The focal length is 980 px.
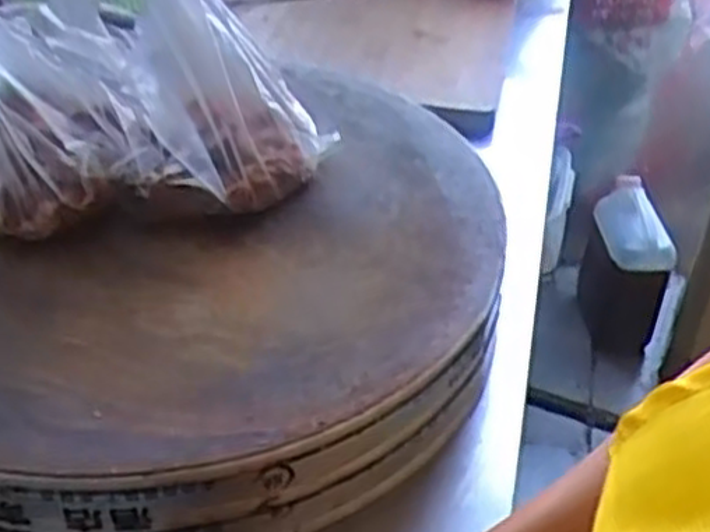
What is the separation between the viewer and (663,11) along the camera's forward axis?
196.9 centimetres

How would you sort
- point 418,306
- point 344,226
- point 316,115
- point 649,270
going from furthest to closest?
point 649,270 → point 316,115 → point 344,226 → point 418,306

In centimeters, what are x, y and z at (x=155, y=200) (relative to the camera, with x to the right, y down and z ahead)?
(-13.0, -4.3, 65.3)

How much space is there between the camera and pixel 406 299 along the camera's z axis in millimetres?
610

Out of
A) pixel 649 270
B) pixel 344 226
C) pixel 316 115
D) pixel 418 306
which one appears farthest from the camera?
pixel 649 270

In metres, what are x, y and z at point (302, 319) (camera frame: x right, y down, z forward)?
(-0.031, 0.032, 0.585)

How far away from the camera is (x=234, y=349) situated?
564mm

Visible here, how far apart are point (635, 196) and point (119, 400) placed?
1.462 metres

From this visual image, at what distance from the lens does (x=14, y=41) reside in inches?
24.21

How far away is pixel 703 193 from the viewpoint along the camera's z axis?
2254mm

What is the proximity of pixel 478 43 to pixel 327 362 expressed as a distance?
25.86 inches

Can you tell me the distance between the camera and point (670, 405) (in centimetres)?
25.1

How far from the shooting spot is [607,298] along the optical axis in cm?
183.0

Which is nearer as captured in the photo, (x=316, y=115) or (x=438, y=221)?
(x=438, y=221)

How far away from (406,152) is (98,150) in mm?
225

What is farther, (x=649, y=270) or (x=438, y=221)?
(x=649, y=270)

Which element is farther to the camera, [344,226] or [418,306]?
[344,226]

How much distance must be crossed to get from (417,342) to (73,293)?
0.209 metres

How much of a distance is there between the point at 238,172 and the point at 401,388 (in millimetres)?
205

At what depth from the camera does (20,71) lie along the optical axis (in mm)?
626

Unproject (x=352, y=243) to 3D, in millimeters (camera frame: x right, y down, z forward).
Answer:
(-1, -15, 652)

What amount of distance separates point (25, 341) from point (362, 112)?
34.0cm

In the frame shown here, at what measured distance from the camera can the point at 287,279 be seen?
61.7cm
